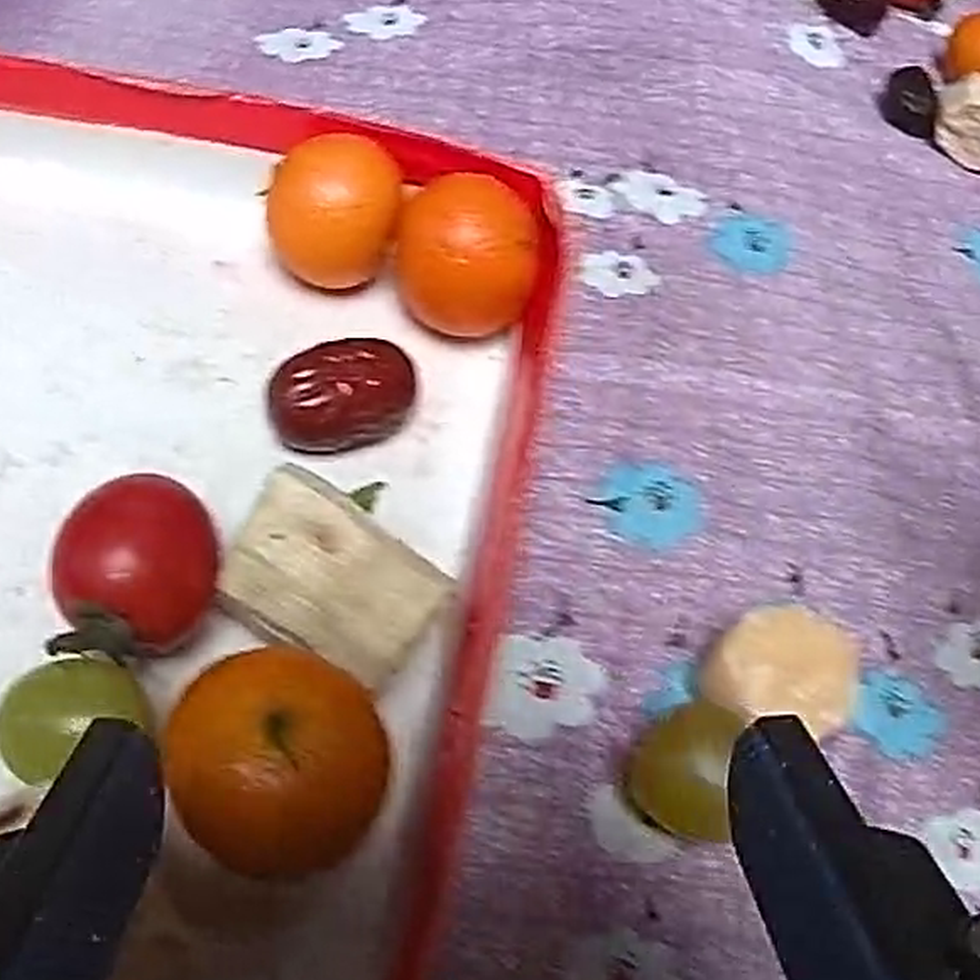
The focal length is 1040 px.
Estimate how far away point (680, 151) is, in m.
0.30
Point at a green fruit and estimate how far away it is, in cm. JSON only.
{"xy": [49, 702], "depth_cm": 15.1}
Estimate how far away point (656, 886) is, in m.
0.17
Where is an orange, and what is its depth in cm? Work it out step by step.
Position in the image: (274, 747)
Edge pixels: (179, 698), (370, 826)
Size in pixels = √((370 - 179)² + (826 - 698)²) = 230 px
True size ≈ 3.4 cm
Depth = focal length · true size / size in pixels = 1040 · 3.4 / 230 = 15.4 cm
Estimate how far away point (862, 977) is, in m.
0.07
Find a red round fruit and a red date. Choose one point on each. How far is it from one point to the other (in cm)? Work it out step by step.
Red round fruit: at (134, 549), depth ≈ 16.4 cm
Red date: at (340, 397), depth ≈ 20.2 cm
Gap across the image ≈ 4.0 cm
Depth gap = 20.2 - 16.4 = 3.8 cm
Distance = √(gap across the image² + depth gap²) = √(4.0² + 3.8²) = 5.5 cm
